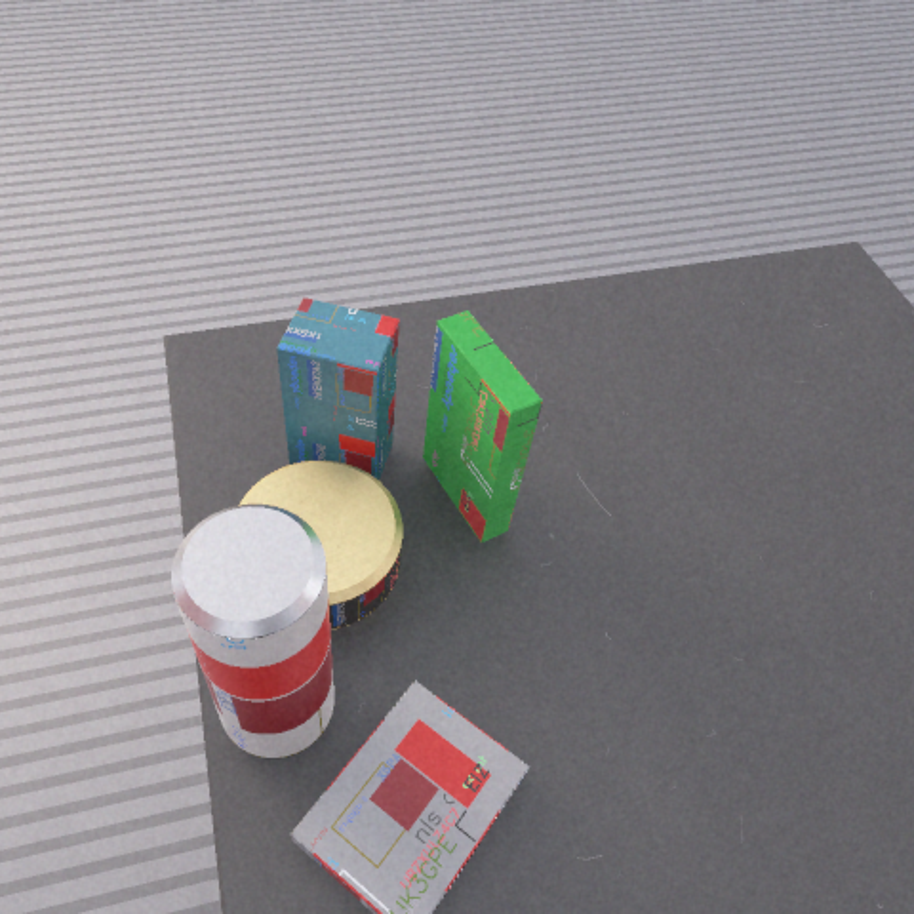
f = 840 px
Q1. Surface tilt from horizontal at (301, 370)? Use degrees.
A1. 90 deg

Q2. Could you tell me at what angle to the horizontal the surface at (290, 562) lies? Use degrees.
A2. 0 deg

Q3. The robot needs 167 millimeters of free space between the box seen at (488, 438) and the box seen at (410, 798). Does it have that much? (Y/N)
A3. N

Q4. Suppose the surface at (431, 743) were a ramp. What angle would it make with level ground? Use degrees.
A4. 0 deg

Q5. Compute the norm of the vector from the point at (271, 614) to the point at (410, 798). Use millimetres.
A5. 134 millimeters

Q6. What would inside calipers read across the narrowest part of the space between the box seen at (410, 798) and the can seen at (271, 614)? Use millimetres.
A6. 19 millimeters

